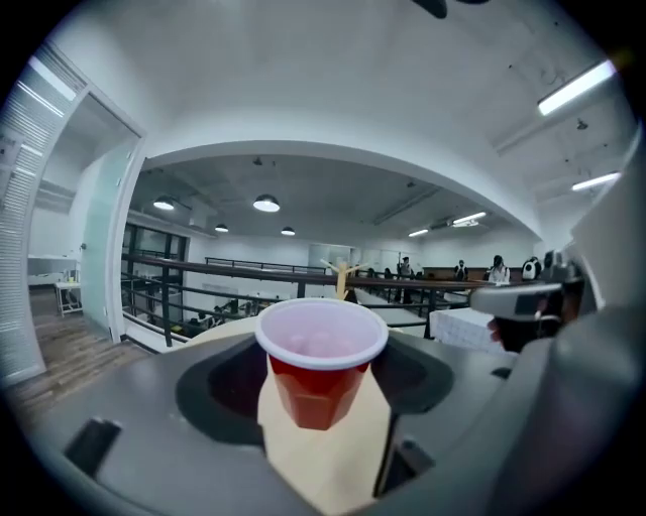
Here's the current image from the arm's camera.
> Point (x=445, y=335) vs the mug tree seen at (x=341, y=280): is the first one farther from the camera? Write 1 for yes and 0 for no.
1
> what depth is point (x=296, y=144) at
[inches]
The distance between the lens and point (x=296, y=144) is 44.2 in.
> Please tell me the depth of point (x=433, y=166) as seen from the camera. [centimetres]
From the viewpoint of this photo, point (x=433, y=166) is 119.8 cm away.
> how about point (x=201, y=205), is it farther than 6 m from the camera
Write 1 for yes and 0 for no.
0
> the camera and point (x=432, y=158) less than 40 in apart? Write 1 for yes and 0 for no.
0
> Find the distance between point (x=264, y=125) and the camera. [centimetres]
Relative to the camera, point (x=264, y=125) sits at a depth of 105.8 cm.
